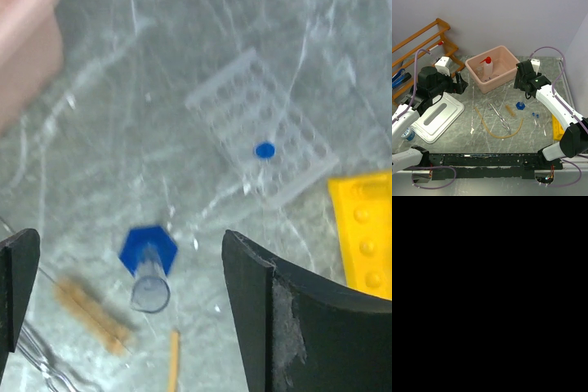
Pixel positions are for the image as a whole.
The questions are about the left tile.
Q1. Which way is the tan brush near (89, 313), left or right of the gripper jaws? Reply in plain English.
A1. Hmm, left.

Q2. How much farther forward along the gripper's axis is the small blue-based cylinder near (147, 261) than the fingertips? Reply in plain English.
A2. Approx. 8.8 cm.

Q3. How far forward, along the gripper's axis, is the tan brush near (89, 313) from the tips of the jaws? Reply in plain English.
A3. 5.2 cm or so.

